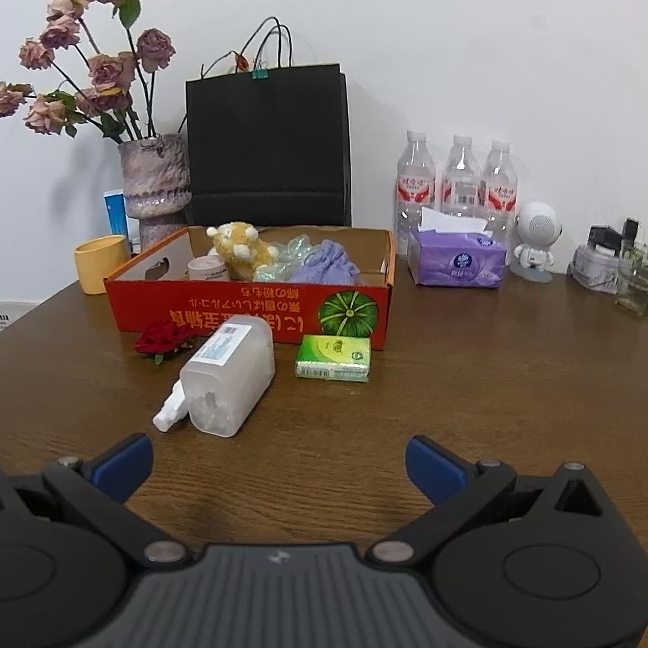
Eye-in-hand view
Prompt: Work out which of the white figurine and the green packet is closer to the camera.
Response: green packet

Prompt: Give me the range from the camera to the purple pouch. (Unit: cm) Leave out the unit.
Response: 48.7

Prompt: What would the green packet measure tip to tip (cm)? Leave out the unit.
Response: 6.7

Prompt: Give me the depth of the purple tissue pack. (Unit: cm) Leave out the unit.
Response: 50.5

